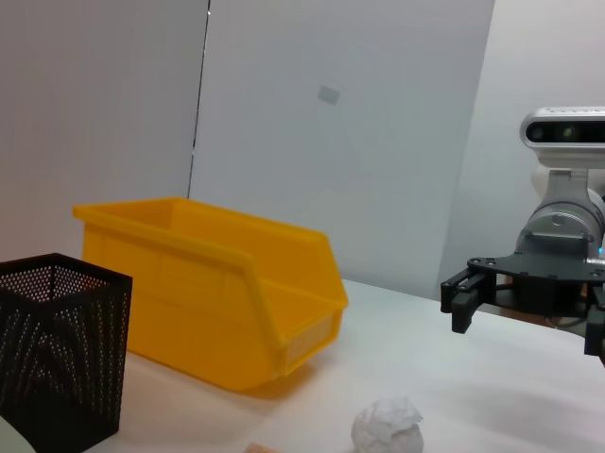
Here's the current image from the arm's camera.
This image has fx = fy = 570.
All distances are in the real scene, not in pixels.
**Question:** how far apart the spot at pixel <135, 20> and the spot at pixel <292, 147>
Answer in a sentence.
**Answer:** The distance separating the spot at pixel <135, 20> and the spot at pixel <292, 147> is roughly 289 millimetres.

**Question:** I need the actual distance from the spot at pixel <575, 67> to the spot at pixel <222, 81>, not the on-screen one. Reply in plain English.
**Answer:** Straight-line distance, the spot at pixel <575, 67> to the spot at pixel <222, 81>: 1979 millimetres.

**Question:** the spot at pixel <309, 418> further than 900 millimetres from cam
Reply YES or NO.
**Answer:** NO.

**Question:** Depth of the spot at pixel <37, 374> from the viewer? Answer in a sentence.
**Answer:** The range from the camera to the spot at pixel <37, 374> is 332 millimetres.

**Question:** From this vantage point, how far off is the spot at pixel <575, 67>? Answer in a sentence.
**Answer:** Relative to the camera, the spot at pixel <575, 67> sits at a depth of 2365 millimetres.

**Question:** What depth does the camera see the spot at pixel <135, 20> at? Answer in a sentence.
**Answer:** Relative to the camera, the spot at pixel <135, 20> sits at a depth of 705 millimetres.

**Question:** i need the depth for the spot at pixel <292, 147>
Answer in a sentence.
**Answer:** The spot at pixel <292, 147> lies at roughly 882 millimetres from the camera.

